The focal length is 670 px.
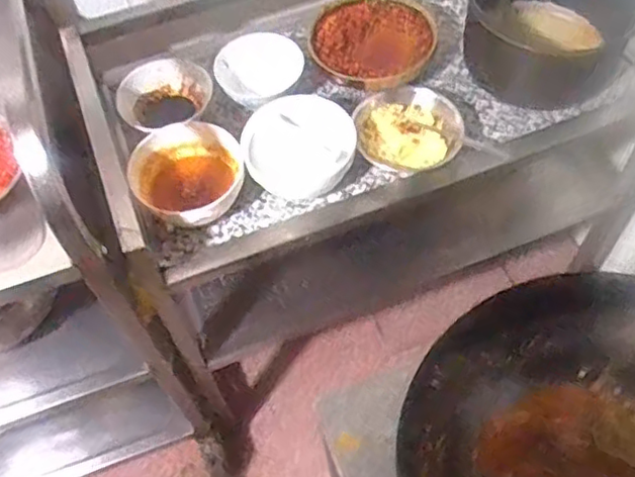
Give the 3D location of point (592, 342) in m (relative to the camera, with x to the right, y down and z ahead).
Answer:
(0.280, 0.106, 0.683)

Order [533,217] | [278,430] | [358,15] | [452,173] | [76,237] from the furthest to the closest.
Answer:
[278,430]
[533,217]
[358,15]
[452,173]
[76,237]

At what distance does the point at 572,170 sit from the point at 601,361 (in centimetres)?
52.1

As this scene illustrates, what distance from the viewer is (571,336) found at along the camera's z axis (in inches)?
26.79

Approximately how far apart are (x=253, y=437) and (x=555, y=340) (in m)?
0.828

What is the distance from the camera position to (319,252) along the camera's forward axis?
3.623 ft

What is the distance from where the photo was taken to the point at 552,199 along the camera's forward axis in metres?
1.148

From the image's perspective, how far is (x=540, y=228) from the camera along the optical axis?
1.181 meters

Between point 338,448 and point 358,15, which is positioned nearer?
point 338,448

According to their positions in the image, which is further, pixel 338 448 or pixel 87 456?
pixel 87 456

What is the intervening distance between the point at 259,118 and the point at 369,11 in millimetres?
285

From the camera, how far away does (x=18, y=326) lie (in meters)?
0.944

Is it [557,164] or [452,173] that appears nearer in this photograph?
[452,173]

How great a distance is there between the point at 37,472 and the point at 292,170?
765mm

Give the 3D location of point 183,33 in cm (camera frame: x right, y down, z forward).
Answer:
(-21.5, -32.8, 107.4)

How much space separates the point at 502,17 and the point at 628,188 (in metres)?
0.366

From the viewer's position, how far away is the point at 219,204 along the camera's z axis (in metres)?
0.838

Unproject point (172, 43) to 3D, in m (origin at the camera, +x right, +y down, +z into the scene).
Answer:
(-0.230, -0.309, 1.063)

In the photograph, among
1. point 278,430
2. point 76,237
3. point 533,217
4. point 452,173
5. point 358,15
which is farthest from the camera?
point 278,430

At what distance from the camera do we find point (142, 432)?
1210 mm

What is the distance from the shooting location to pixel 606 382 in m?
0.695

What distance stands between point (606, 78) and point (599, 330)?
425mm

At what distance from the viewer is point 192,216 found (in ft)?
2.706
